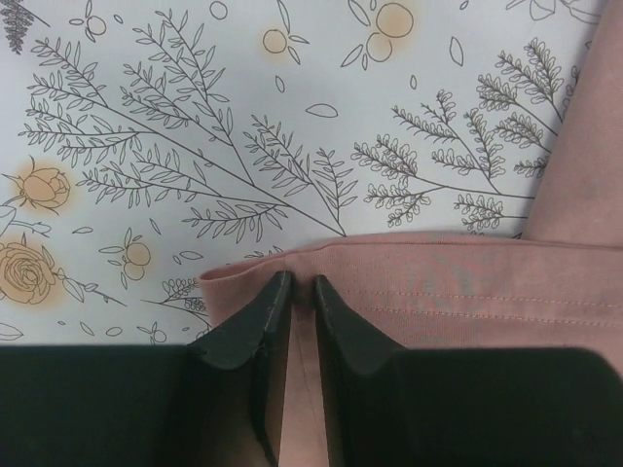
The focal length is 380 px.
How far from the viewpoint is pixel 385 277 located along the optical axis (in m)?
0.145

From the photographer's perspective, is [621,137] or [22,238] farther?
[22,238]

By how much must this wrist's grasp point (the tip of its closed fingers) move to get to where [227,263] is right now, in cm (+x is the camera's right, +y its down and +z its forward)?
(-2.9, -0.8, 0.4)

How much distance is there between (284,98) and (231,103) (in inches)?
0.78

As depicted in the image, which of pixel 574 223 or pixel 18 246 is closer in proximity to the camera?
pixel 574 223

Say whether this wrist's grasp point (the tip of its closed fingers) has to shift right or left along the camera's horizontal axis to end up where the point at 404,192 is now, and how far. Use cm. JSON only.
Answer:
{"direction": "right", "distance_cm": 3.9}

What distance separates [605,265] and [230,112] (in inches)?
5.77

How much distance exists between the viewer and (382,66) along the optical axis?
0.135 meters

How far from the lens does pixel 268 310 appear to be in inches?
4.04

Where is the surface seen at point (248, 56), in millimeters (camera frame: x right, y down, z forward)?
(-20, -65, 136)

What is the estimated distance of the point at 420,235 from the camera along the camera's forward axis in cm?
14.6

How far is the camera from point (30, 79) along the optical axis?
142mm

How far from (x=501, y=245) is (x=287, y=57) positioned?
0.103 metres

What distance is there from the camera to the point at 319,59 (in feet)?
0.444

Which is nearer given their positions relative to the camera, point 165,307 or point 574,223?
point 574,223

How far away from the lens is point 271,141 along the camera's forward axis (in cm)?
14.2

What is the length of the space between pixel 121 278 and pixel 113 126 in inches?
2.39

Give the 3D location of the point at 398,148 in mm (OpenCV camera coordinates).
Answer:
(35, -33, 141)

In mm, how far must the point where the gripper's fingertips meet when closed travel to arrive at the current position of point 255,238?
25

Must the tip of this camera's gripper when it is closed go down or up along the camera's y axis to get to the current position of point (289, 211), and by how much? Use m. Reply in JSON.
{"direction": "up", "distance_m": 0.028}

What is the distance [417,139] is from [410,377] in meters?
0.122

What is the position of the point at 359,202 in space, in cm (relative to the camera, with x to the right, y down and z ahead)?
(2.1, -1.3, 14.6)

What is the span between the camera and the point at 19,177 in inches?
5.91

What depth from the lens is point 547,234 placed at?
0.456 ft

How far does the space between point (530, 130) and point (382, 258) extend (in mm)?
71
